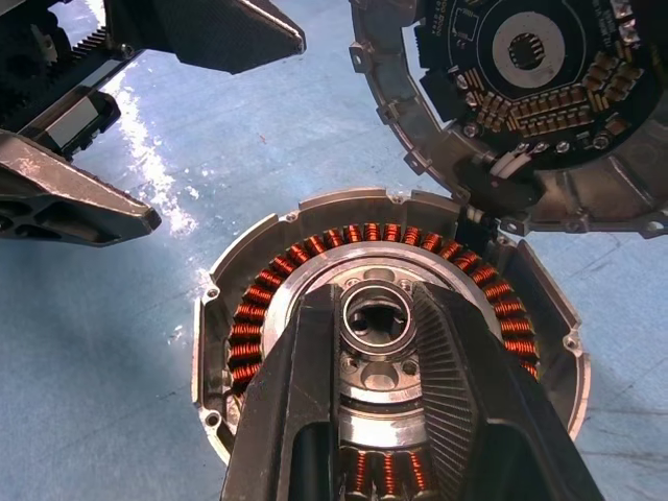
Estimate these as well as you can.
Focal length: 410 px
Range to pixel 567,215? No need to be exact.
About 10 cm from the camera.
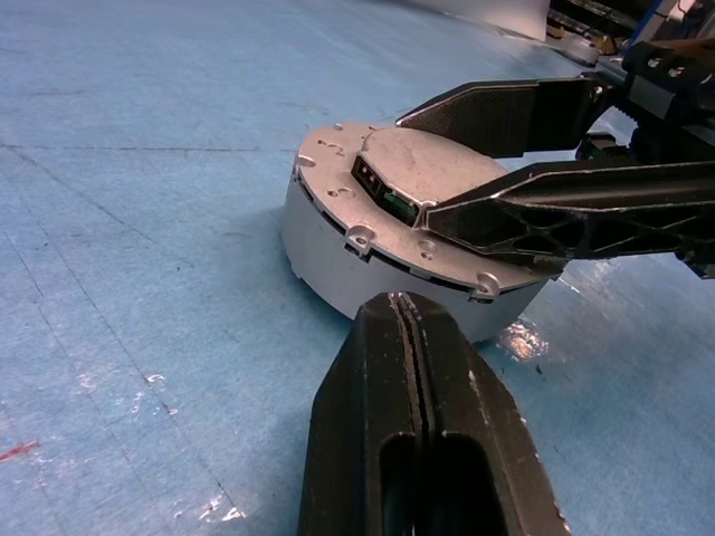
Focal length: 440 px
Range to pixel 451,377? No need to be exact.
About 7 cm from the camera.
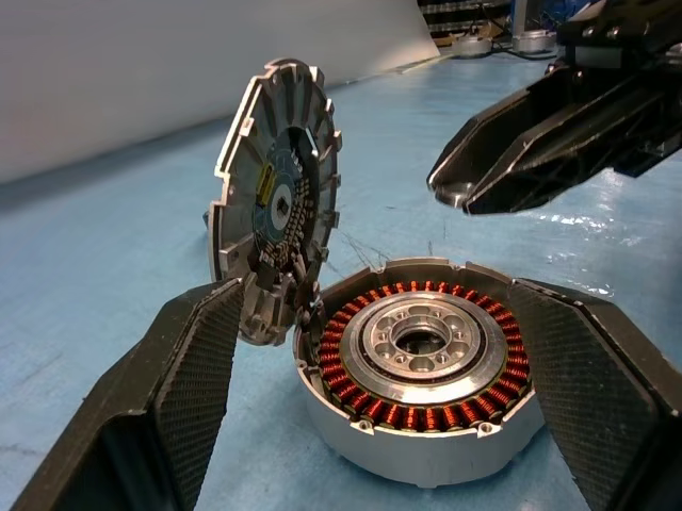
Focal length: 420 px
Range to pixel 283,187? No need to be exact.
About 14 cm from the camera.
